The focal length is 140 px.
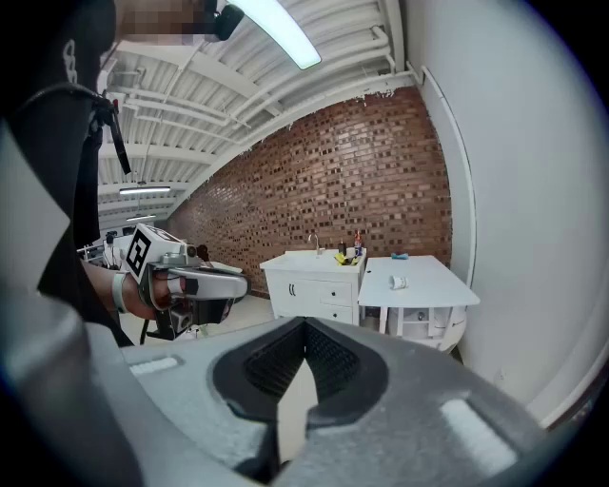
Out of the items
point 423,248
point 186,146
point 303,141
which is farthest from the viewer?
point 186,146

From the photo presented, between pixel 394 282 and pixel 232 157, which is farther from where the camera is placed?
pixel 232 157

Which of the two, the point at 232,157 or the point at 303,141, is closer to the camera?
the point at 303,141

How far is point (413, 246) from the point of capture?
1.188 metres

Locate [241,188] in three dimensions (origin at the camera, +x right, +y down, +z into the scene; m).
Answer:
(-1.050, -0.878, 2.142)

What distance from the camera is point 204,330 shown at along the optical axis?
1.393 metres

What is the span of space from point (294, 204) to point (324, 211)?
0.395 meters

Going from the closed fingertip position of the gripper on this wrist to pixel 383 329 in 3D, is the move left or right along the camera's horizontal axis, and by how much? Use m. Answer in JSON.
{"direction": "right", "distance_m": 0.410}

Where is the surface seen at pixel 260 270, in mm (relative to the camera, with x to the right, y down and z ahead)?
(-739, 447, 2245)

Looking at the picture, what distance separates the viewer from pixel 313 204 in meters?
1.606

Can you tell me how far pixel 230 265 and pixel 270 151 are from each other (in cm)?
218.8

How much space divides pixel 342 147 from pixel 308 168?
1.426 feet

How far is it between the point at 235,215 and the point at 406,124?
8.662 feet

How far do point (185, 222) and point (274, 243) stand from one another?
3768 mm

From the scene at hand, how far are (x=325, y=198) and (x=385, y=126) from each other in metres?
0.975

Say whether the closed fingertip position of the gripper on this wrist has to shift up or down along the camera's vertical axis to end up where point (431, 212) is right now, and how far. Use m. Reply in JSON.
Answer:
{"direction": "up", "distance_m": 0.330}

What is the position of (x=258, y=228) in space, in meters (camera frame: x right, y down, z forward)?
(-0.716, -0.213, 2.097)

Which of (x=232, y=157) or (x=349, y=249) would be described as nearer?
(x=349, y=249)

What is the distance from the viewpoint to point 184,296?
0.457 ft

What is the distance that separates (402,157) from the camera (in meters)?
1.082

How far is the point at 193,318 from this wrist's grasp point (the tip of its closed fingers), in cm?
18.8

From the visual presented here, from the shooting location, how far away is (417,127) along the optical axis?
0.935 m

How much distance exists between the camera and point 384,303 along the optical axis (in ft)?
1.944

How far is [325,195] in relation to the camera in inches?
59.72

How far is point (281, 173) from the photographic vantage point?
1736 millimetres

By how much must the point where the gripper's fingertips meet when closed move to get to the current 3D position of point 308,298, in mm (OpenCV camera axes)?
(32, 463, 1190)

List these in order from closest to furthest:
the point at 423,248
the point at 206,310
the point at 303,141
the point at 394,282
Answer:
the point at 206,310
the point at 394,282
the point at 423,248
the point at 303,141
